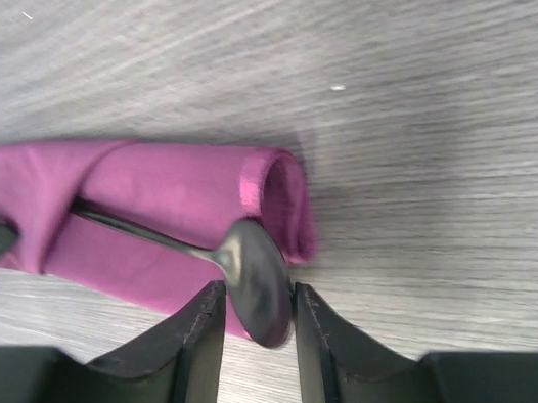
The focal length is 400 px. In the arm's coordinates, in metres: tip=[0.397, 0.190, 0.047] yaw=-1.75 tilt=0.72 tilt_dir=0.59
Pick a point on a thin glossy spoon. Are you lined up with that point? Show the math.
Thin glossy spoon: pixel (251, 263)
Spot straight below the gripper: (258, 292)
Offset right in the picture ≈ -0.005 m
Offset up in the picture ≈ 0.010 m
Picture right, in the arm's axes = (cos(yaw), sin(yaw)) = (cos(-1.75), sin(-1.75)) = (-0.178, -0.984)
Picture up, in the arm's axes = (-sin(yaw), cos(yaw)) = (0.984, -0.178)
Move = offset right * picture right + offset up * picture up = -0.005 * (-0.178, -0.984) + 0.010 * (0.984, -0.178) = (0.011, 0.003) m
Goal = tip + move = (0.397, 0.190) + (0.011, 0.003) = (0.408, 0.193) m
Length of the move = sqrt(0.011^2 + 0.003^2) = 0.011 m
Lined up (within 0.02 m)? 0.011 < 0.02, so yes
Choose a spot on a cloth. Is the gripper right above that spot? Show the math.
Cloth: pixel (185, 191)
Spot straight below the gripper: (258, 292)
Offset right in the picture ≈ -0.047 m
Offset up in the picture ≈ 0.029 m
Picture right, in the arm's axes = (cos(yaw), sin(yaw)) = (cos(-1.75), sin(-1.75)) = (-0.178, -0.984)
Picture up, in the arm's axes = (-sin(yaw), cos(yaw)) = (0.984, -0.178)
Move = offset right * picture right + offset up * picture up = -0.047 * (-0.178, -0.984) + 0.029 * (0.984, -0.178) = (0.037, 0.041) m
Goal = tip + move = (0.397, 0.190) + (0.037, 0.041) = (0.434, 0.231) m
Length of the move = sqrt(0.037^2 + 0.041^2) = 0.055 m
Lined up (within 0.02 m)? 0.055 >= 0.02, so no
